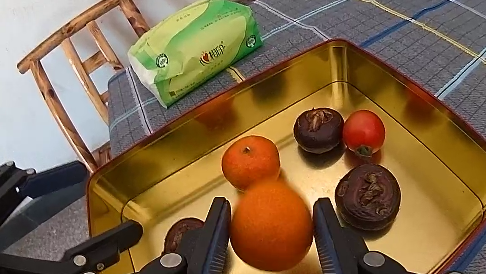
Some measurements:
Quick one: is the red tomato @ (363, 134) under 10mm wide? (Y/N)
N
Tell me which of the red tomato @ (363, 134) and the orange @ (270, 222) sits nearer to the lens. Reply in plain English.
The orange is nearer.
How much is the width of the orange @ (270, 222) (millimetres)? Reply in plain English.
The orange @ (270, 222): about 33mm.
